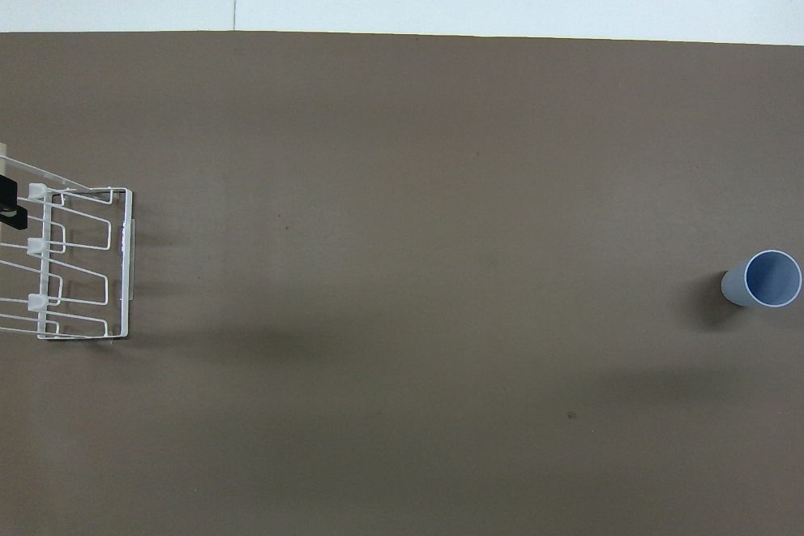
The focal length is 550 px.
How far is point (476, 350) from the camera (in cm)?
84.4
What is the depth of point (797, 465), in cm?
83.4
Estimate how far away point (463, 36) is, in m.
0.887
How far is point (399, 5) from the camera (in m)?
0.891
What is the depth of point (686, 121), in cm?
88.0
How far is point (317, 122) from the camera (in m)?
0.879
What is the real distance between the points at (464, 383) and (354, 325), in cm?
19.0
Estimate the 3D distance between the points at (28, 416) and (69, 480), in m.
0.114
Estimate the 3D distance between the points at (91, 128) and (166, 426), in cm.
48.6
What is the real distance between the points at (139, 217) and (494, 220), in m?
0.550
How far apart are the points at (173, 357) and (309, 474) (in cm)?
27.4
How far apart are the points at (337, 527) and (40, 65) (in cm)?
86.9
